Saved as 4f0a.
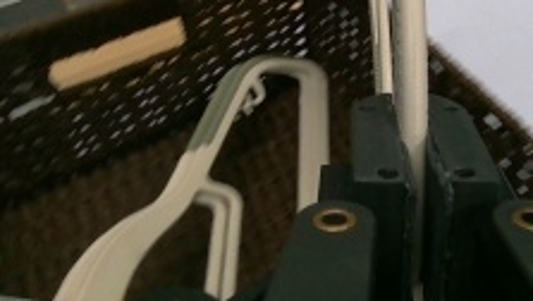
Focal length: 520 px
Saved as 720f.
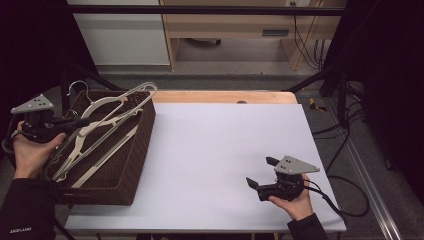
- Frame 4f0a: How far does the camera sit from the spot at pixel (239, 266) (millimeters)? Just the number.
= 322
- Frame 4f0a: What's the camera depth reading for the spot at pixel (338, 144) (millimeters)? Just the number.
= 365
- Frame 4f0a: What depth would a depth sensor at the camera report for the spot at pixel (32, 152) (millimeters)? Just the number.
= 350
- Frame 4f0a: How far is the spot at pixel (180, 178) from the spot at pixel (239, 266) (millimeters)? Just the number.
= 69
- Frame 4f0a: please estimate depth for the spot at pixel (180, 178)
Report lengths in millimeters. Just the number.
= 293
